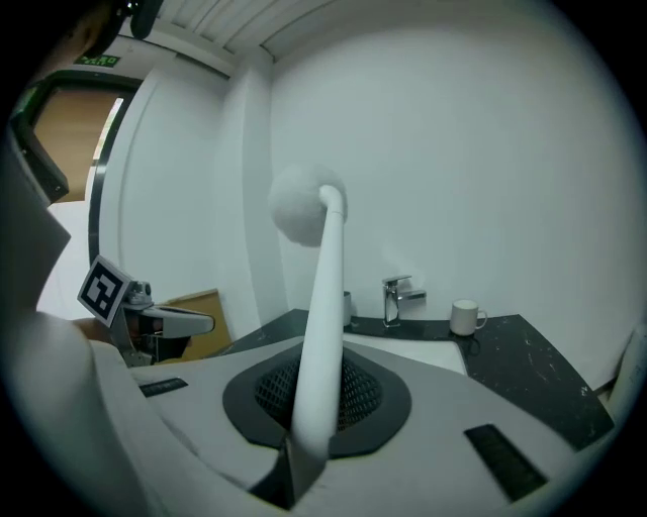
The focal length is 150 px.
- For my depth test, please say which of the brush at [321, 324] and the point at [313, 257] is the farther object.
= point at [313, 257]
- Can you tell how far the point at [254, 209] is from the camera? Measure in metres.
= 0.711
- How far from the point at [345, 249] is the brush at [321, 324]? Measure in metres.
= 0.603
- Estimate how far from the lens the point at [437, 300] is. Measure in metres.
= 0.510
- Estimate the distance from the camera to the point at [345, 249]. Measure in metres.
= 0.672
- What's the 3D distance the point at [205, 345] to the point at [254, 209]? Measure in metres.
= 0.857
- In this picture, how far from the camera is the point at [273, 279]? Measure in metres.
= 0.797
